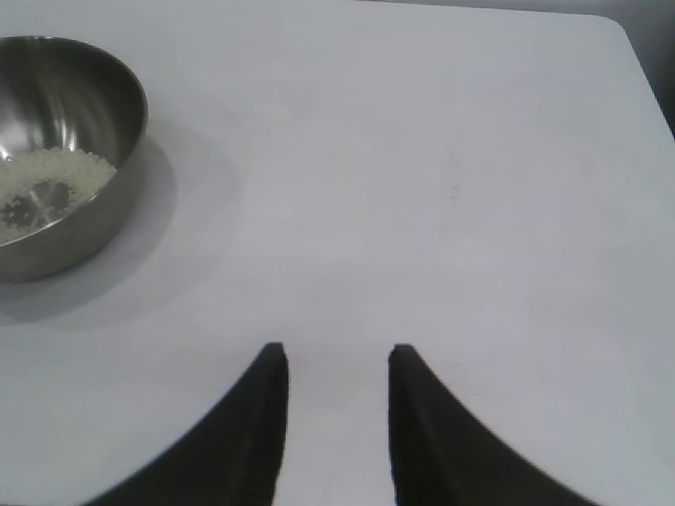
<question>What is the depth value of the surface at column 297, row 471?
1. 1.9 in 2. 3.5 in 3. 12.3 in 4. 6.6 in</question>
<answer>3.</answer>
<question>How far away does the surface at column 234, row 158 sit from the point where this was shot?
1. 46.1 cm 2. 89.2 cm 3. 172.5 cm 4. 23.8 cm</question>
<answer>1.</answer>
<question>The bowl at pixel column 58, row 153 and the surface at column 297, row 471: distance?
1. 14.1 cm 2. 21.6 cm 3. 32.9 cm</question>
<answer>3.</answer>
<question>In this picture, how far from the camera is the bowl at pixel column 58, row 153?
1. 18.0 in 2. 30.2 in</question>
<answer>1.</answer>
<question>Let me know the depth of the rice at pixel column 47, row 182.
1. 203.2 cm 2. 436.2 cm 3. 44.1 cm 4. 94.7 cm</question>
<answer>3.</answer>
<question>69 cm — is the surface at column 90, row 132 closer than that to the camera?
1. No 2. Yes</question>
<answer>2.</answer>
